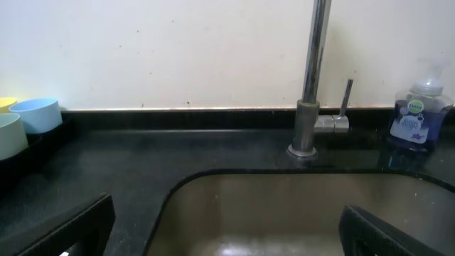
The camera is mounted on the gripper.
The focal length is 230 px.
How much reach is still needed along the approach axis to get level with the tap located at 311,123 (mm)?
300 mm.
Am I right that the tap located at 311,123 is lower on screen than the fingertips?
No.
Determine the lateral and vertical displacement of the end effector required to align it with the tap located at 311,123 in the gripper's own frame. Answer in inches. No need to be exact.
6 in right / 4 in down.
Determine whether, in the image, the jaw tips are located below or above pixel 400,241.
Above.
